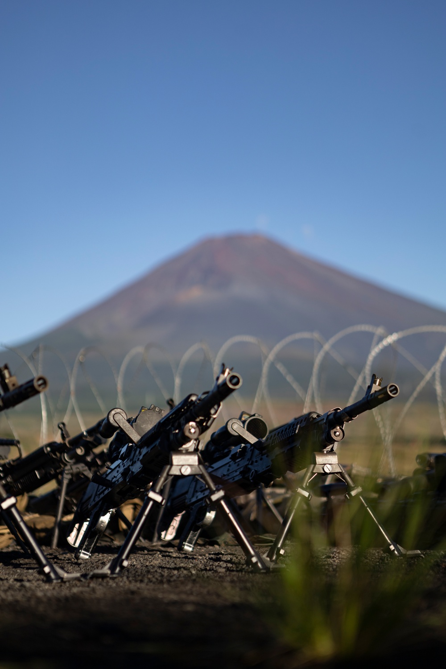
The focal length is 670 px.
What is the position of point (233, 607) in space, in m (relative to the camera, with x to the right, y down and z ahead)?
(0.07, 1.95, 4.76)

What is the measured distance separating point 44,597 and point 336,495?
5.89 m

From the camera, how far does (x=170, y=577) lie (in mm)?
6516

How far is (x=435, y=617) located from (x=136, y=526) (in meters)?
3.06

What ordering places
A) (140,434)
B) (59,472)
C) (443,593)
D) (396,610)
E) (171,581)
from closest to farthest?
(396,610) → (443,593) → (171,581) → (140,434) → (59,472)

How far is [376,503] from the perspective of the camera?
9875 millimetres

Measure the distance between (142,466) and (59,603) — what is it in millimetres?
2683

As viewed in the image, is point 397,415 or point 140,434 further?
point 140,434

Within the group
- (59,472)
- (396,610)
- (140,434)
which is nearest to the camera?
(396,610)

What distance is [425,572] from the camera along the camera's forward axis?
15.7 ft

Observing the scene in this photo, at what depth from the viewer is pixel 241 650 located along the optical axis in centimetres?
385

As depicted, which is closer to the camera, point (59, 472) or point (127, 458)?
point (127, 458)

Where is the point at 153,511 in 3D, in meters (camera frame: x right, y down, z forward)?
(-1.22, 3.10, 11.71)

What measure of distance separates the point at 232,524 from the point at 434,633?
2.59 metres

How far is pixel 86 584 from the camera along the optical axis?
20.1ft

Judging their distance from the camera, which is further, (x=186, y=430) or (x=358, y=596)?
(x=186, y=430)

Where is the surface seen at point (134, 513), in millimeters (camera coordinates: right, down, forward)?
(-1508, 3043, 11367)

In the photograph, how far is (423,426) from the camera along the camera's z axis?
4328mm

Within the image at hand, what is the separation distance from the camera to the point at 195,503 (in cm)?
927

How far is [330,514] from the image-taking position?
10.1 m

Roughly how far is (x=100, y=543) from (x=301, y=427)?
14.8 ft

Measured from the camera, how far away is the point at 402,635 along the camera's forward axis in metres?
3.88

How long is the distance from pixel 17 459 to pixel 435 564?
20.6 ft
